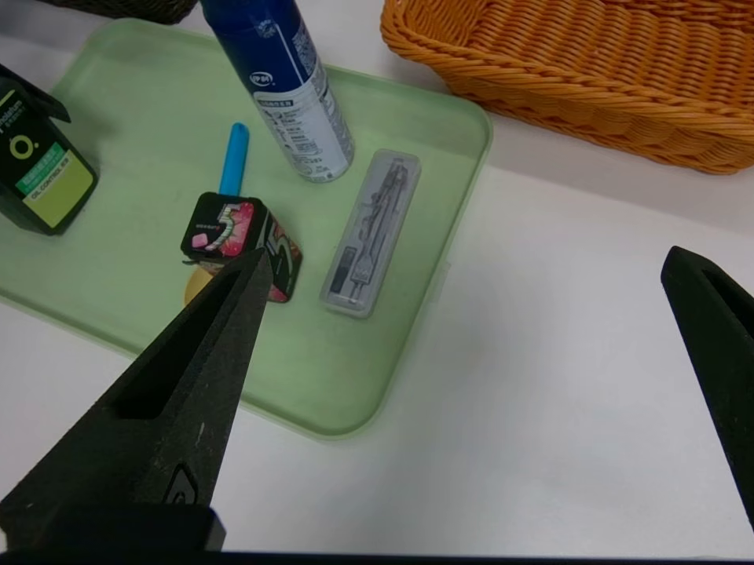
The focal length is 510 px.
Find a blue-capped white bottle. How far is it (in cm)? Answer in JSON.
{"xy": [258, 26], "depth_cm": 25.2}
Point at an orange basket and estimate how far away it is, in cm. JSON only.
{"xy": [711, 85], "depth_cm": 37.3}
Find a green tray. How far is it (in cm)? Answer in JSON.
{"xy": [150, 91], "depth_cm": 44.0}
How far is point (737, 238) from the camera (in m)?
0.341
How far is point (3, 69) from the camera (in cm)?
35.4
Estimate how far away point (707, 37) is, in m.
0.387
